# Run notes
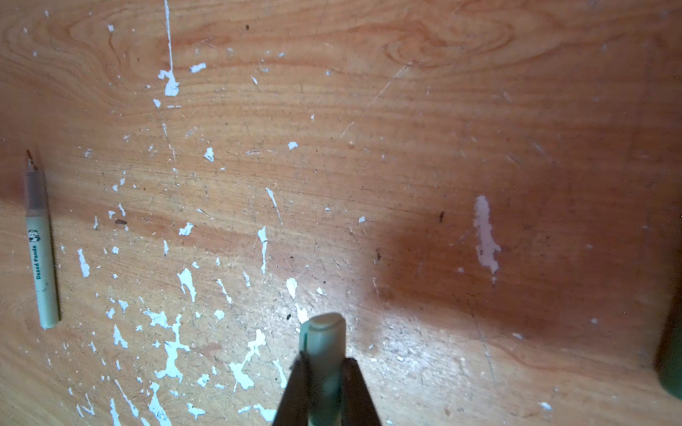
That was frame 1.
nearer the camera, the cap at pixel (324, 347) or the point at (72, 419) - the cap at pixel (324, 347)
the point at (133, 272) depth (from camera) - 0.178 m
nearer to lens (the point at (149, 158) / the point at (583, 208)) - the point at (583, 208)
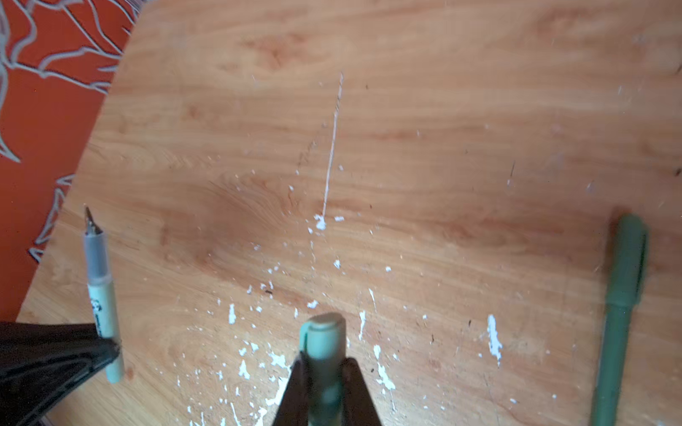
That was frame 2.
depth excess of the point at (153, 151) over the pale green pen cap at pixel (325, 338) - 0.362 m
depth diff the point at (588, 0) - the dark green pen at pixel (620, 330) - 0.064 m
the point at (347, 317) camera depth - 0.263 m
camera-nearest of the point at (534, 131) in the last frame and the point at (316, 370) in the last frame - the point at (316, 370) in the last frame
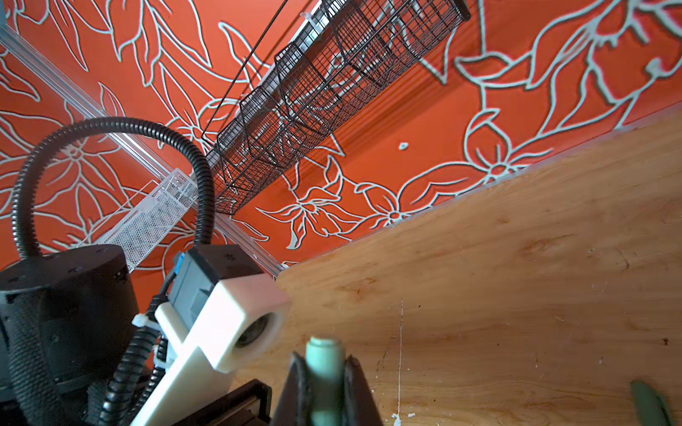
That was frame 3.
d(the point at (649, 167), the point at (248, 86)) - 0.624 m
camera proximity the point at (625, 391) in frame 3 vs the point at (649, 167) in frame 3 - the point at (625, 391) in frame 3
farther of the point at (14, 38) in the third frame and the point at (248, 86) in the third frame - the point at (14, 38) in the third frame
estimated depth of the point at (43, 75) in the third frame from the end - 0.186 m
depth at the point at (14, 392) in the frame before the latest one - 0.157 m
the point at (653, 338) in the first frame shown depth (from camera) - 0.103 m
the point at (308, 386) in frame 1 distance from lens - 0.083 m
